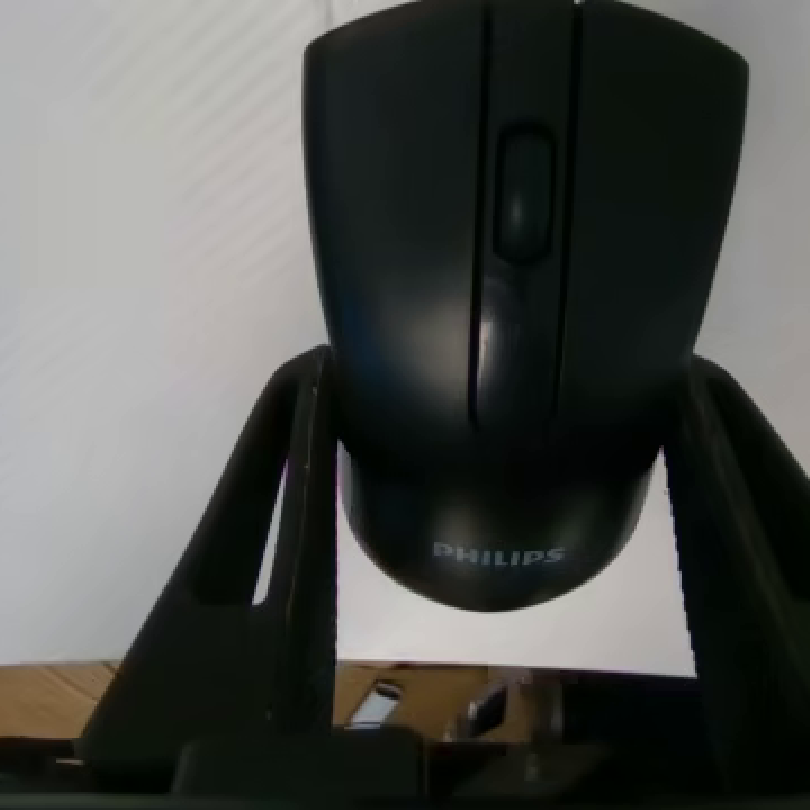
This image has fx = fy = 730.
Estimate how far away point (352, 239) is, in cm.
10.1
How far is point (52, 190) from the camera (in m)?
0.186
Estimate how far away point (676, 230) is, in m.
0.099
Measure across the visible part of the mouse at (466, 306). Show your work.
Real span ≈ 5.6 cm
Edges: (322, 306), (705, 306)
Apparent span = 705 - 322 = 383 px
